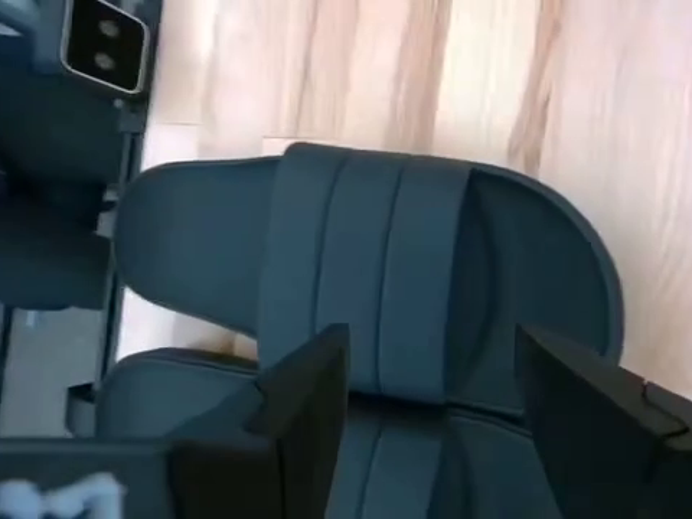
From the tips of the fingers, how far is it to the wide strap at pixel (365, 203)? The separation between the fingertips and the wide strap at pixel (365, 203) measures 62mm.
